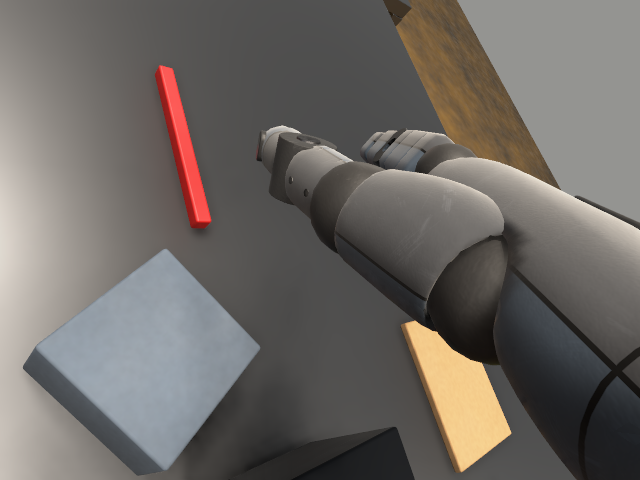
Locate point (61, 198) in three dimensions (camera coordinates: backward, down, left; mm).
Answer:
(-254, -25, 155)

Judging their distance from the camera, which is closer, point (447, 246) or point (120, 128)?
point (447, 246)

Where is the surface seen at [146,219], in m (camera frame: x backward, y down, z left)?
(-0.283, -0.014, 0.116)

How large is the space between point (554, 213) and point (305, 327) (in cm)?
27.3

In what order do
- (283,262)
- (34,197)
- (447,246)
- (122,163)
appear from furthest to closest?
(283,262)
(122,163)
(34,197)
(447,246)

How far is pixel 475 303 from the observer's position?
0.222 ft

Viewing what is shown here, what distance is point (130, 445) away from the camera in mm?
193

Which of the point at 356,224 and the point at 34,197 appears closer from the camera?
the point at 356,224

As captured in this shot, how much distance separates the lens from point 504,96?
438.4cm

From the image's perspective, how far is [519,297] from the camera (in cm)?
6.0

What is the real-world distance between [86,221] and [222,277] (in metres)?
0.092

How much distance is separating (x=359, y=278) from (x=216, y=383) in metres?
0.196

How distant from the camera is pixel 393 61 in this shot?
0.670 meters

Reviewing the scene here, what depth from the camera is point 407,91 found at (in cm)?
65.3

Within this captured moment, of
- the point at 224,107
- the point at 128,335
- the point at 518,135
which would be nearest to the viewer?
the point at 128,335

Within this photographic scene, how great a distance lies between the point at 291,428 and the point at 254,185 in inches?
7.54

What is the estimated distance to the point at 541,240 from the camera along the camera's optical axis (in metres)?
0.063

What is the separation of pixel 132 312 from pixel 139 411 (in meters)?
0.047

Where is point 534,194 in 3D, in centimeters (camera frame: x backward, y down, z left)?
(-7.6, -0.8, -3.8)

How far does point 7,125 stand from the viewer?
253 millimetres

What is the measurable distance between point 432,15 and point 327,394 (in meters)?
4.469

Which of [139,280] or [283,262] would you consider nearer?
[139,280]

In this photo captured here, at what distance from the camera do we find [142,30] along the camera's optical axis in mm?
356
